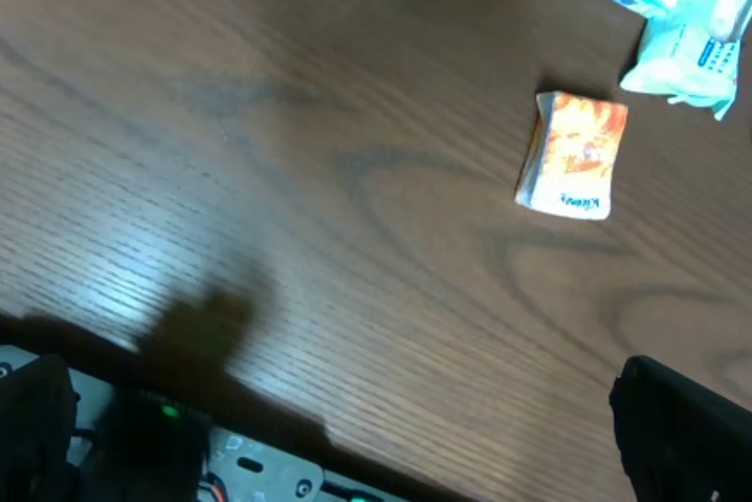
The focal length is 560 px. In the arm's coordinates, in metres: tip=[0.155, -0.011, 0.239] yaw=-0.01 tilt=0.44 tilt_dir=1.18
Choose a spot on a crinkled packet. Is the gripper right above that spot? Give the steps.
Crinkled packet: at (582, 123)
Where the gripper would land: (266, 225)
Offset right in the image ≈ 0.185 m
Offset up in the image ≈ 0.063 m
Image right, in the arm's axes = (cos(yaw), sin(yaw)) = (cos(-0.01), sin(-0.01)) = (1.000, -0.010)
Image up, in the arm's axes = (-sin(yaw), cos(yaw)) = (0.010, 1.000)
Move = offset right * image right + offset up * image up = 0.185 * (1.000, -0.010) + 0.063 * (0.010, 1.000) = (0.186, 0.061) m
Goal = tip + move = (0.155, -0.011) + (0.186, 0.061) = (0.341, 0.050) m
Length of the move = sqrt(0.186^2 + 0.061^2) = 0.196 m
Lined up (within 0.02 m)? 0.196 >= 0.02, so no
